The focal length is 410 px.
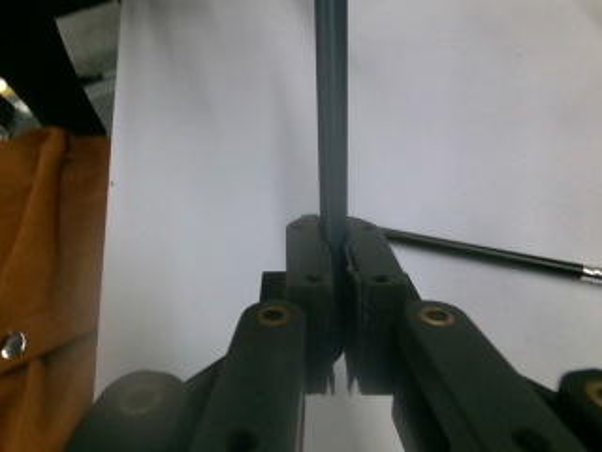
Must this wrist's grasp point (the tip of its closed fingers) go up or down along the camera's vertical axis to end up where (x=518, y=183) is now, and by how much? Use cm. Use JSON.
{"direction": "up", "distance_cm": 2.5}

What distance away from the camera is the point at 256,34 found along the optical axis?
0.881 feet

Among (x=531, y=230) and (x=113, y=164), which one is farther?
(x=113, y=164)

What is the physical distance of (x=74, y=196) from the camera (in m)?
0.302

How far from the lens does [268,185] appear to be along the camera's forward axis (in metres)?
0.210

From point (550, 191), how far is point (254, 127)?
14.9 centimetres

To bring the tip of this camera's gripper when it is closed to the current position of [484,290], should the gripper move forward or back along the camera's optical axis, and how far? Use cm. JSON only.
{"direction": "forward", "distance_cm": 5.2}

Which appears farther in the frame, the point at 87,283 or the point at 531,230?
the point at 87,283

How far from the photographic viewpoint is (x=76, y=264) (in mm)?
268

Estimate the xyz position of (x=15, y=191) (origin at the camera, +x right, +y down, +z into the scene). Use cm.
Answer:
(-20.4, -2.5, 28.6)

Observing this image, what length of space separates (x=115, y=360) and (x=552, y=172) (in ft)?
0.695

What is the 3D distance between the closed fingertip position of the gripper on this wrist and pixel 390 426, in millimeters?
80

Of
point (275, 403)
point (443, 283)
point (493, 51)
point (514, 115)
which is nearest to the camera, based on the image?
point (275, 403)

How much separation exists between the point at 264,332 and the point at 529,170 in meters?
0.166

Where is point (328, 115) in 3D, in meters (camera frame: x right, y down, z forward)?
(0.006, -0.024, 0.090)

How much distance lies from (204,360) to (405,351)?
4.90 inches

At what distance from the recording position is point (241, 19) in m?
0.280

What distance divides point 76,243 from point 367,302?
0.860 feet

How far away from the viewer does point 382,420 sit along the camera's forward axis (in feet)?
0.492

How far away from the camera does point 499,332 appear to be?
156 millimetres

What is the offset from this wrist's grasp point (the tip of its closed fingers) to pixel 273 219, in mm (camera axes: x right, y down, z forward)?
(-20, -9, 87)

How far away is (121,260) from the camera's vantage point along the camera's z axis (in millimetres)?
205

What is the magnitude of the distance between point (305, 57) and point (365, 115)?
6.2 cm

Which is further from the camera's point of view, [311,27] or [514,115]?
[311,27]

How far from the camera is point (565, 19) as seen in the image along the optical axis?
8.75 inches

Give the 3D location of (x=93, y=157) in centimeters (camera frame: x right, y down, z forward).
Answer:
(-17.7, -5.8, 34.2)

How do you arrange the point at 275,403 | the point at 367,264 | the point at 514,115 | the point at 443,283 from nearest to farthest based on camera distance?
the point at 275,403
the point at 367,264
the point at 443,283
the point at 514,115
